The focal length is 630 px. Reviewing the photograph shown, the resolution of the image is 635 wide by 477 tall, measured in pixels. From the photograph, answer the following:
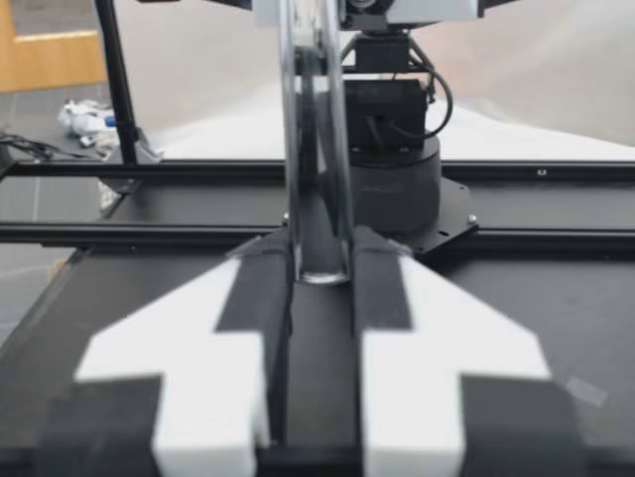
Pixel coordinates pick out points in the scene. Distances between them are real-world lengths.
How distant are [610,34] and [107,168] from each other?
2.230 feet

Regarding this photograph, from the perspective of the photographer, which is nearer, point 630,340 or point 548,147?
point 630,340

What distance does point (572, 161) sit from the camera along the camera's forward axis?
80.2 cm

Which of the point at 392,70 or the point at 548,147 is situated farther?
the point at 548,147

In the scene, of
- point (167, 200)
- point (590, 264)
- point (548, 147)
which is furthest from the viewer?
point (548, 147)

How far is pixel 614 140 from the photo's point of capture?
88.9 cm

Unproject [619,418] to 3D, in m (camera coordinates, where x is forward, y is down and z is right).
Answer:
(0.447, 0.121, 0.216)

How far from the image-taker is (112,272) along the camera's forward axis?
2.067ft

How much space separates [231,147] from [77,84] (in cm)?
293.7

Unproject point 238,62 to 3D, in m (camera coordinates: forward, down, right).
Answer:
(0.833, -0.245, -0.100)

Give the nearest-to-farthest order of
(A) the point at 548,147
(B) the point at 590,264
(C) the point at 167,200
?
(B) the point at 590,264
(C) the point at 167,200
(A) the point at 548,147

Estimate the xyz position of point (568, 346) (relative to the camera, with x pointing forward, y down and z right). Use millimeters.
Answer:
(516, 81, 207)

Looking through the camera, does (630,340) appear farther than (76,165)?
No

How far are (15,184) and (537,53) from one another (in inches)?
28.73

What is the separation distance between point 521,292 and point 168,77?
509 mm

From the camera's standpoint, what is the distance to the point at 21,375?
0.500 metres

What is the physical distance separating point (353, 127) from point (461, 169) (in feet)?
0.784

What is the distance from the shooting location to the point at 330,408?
46.0cm

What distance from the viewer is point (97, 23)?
2.336ft

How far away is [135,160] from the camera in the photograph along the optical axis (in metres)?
0.802

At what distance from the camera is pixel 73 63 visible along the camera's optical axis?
338.4 cm

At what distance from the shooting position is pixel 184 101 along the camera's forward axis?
831 mm

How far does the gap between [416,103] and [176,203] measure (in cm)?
31.9
